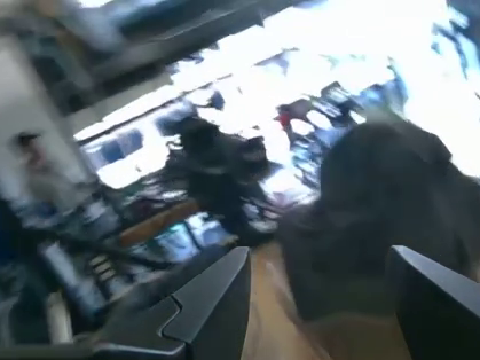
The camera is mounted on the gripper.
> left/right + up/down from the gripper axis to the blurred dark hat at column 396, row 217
right 7.0cm, down 5.4cm
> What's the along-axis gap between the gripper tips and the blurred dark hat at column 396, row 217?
17.4cm
